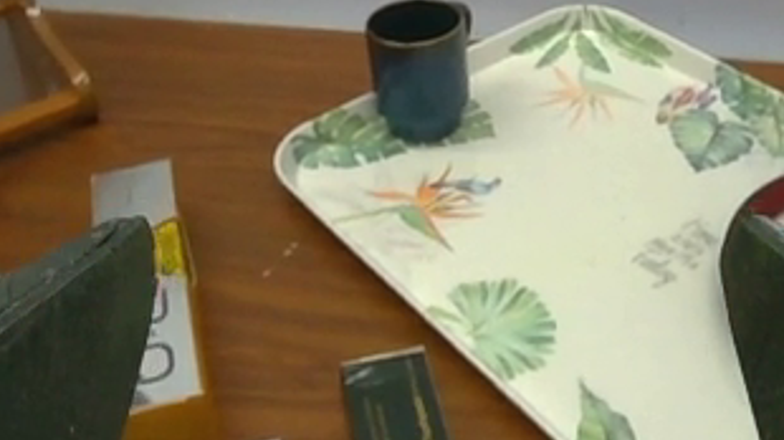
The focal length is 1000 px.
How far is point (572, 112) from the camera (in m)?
0.688
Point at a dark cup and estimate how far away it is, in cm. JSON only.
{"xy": [416, 36], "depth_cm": 66.5}
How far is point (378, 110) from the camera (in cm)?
68.1
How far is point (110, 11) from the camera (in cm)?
87.1
